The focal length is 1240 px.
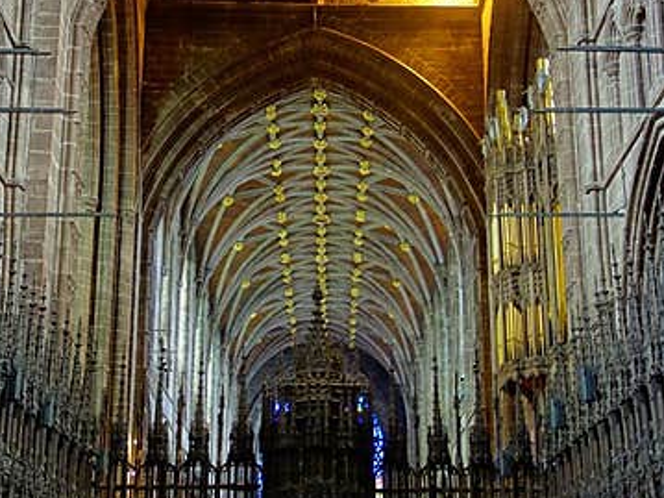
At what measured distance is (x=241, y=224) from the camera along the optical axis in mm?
37602

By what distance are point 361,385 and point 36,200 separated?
5.47 m

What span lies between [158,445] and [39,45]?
236 inches

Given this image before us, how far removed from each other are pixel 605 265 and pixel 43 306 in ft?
23.6

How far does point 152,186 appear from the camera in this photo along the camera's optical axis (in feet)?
83.7

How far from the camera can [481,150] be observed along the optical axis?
26115mm

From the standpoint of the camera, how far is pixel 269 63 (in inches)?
1041

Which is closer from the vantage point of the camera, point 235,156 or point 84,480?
point 84,480

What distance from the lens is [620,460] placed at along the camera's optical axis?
43.1ft

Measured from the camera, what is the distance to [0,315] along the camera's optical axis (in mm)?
12916

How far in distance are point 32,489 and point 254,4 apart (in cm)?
1509

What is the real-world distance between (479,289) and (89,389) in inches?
472

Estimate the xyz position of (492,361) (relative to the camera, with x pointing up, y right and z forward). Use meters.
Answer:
(-2.29, 3.25, 25.13)

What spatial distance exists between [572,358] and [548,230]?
440cm

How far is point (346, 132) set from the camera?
31194 millimetres

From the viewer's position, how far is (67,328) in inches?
640

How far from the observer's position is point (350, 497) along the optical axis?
16.9 meters

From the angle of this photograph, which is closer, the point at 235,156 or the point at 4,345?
the point at 4,345

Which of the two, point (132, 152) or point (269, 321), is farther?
point (269, 321)

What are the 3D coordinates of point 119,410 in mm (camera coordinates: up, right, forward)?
(-3019, -3990, 23118)

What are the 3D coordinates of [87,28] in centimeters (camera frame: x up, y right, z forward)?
(337, -375, 1902)

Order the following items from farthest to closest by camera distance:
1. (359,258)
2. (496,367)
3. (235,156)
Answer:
(359,258) → (235,156) → (496,367)

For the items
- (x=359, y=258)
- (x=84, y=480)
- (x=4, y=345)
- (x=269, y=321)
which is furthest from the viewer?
(x=269, y=321)
